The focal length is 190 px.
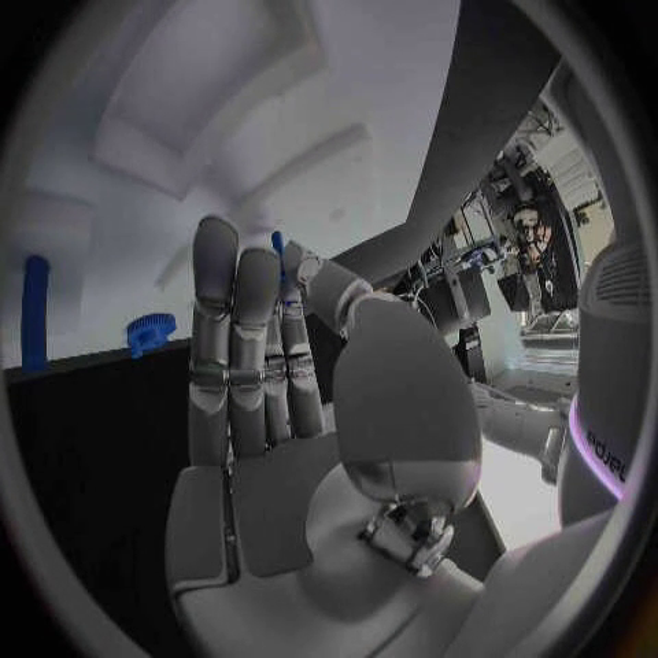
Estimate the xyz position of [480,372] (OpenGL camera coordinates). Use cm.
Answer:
(270.4, -60.8, -247.7)

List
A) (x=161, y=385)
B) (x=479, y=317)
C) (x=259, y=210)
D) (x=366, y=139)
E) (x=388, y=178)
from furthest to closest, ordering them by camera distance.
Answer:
(x=479, y=317)
(x=161, y=385)
(x=388, y=178)
(x=259, y=210)
(x=366, y=139)

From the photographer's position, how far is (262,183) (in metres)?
0.09

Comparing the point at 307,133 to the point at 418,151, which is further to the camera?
the point at 418,151

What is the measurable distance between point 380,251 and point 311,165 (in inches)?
9.75

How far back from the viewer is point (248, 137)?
61 mm

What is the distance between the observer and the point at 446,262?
1.04m

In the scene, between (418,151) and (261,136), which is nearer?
(261,136)

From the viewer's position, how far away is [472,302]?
1.02 meters

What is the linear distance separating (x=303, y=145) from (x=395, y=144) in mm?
63

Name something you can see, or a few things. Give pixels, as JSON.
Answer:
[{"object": "gear", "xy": [152, 331]}, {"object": "blue cylinder", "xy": [33, 331]}]

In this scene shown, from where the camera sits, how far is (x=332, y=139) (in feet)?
0.26

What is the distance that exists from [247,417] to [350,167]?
0.13 meters

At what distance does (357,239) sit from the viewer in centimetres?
22.0

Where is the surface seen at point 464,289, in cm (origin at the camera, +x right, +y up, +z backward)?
(97.0, 21.2, -105.2)

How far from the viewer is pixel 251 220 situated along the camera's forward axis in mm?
110

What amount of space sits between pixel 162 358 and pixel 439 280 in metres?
1.58

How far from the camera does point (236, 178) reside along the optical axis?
7.8cm
